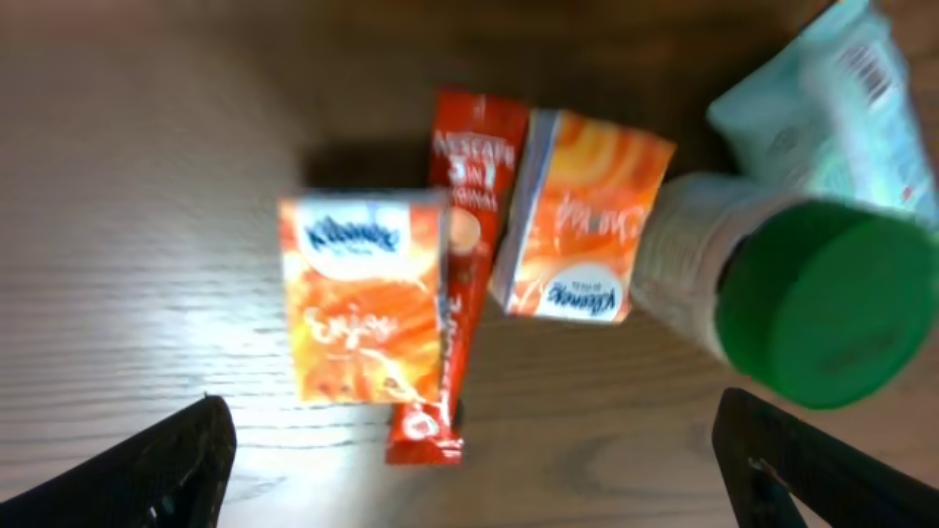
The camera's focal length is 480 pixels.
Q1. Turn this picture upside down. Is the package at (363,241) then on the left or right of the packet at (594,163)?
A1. right

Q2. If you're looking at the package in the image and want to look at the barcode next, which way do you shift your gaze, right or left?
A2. right

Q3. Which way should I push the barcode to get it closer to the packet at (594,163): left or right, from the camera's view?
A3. left

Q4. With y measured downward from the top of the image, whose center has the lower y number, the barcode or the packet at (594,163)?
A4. the barcode

